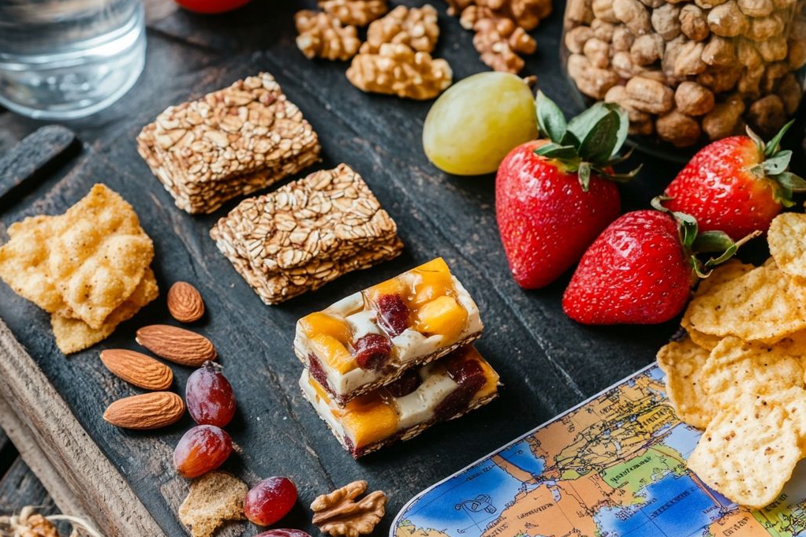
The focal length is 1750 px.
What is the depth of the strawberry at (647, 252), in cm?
53.9
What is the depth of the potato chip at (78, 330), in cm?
55.8
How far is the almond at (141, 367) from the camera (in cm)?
54.7
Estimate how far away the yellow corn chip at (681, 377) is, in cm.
54.3
